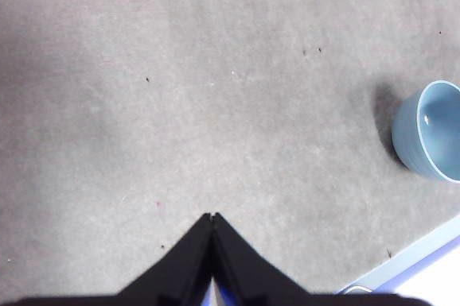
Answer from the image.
> How much does the wrist need to advance for the fingertips to be even with the blue bowl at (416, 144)? No need to be exact.
roughly 0.27 m
> Which way should I jog the tool to line it up with the blue bowl, left or right?
right
